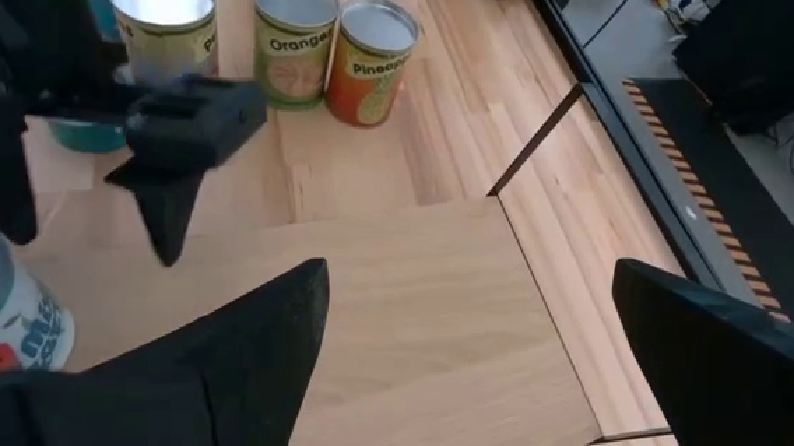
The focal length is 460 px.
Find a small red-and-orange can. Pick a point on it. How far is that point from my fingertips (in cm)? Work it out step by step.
Where the fingertips would meet: at (479, 276), depth: about 10.9 cm
Small red-and-orange can: at (378, 27), depth: about 38.1 cm
Forward = object depth - fingertip depth = 38.1 - 10.9 = 27.2 cm
Right of the fingertips: about -5.8 cm
Down from the fingertips: about -16.3 cm
Distance = sqrt(forward^2 + right^2 + down^2) = sqrt(27.2^2 + (-5.8)^2 + (-16.3)^2) = 32.2 cm
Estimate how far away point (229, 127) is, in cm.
18.9
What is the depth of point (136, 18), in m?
0.306
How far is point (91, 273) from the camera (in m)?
0.264
